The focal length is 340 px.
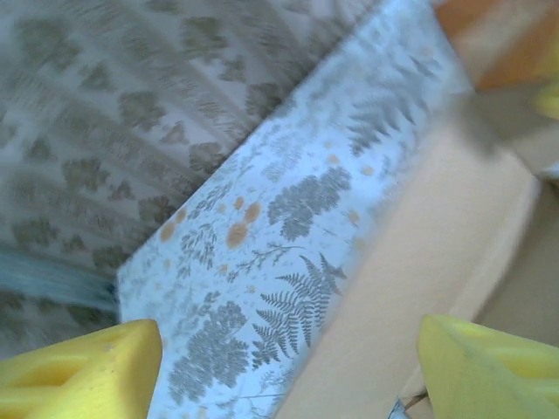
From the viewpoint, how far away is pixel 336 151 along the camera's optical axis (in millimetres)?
462

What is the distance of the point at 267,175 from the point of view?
52.5cm

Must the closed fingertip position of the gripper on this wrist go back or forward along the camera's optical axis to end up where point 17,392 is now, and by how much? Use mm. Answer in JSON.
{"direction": "back", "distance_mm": 34}

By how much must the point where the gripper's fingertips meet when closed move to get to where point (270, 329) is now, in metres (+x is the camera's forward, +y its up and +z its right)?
(0.313, -0.109, -0.016)

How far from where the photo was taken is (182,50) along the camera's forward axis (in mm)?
481

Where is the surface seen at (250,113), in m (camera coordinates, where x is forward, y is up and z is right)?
(0.586, 0.167, -0.056)

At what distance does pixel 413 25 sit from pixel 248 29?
0.24m

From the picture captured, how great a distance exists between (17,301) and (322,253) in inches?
20.59

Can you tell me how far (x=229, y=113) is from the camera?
0.57 m

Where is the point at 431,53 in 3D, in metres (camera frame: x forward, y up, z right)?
(0.437, 0.203, 0.193)

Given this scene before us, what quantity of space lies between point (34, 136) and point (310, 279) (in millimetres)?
433

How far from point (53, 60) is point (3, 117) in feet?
0.34

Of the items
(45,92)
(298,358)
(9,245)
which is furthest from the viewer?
(9,245)

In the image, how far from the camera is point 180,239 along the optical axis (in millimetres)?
589

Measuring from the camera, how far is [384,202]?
1.271 feet

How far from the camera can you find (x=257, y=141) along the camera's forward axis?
1.889 ft

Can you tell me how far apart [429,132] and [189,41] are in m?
0.35

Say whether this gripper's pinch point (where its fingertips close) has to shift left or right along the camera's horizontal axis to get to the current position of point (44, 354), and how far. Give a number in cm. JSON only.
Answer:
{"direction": "left", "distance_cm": 5.3}

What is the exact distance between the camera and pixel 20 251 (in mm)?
581

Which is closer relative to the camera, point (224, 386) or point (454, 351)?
point (454, 351)

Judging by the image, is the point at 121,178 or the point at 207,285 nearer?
the point at 207,285

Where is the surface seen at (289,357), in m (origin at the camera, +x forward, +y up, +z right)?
(0.377, -0.164, 0.008)

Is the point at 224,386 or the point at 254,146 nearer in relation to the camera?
the point at 224,386

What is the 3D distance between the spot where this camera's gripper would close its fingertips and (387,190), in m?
0.33

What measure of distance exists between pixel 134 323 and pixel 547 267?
29.5 centimetres

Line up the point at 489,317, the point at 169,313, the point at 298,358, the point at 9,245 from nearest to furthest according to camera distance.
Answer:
1. the point at 489,317
2. the point at 298,358
3. the point at 169,313
4. the point at 9,245

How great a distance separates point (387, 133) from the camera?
0.42 meters
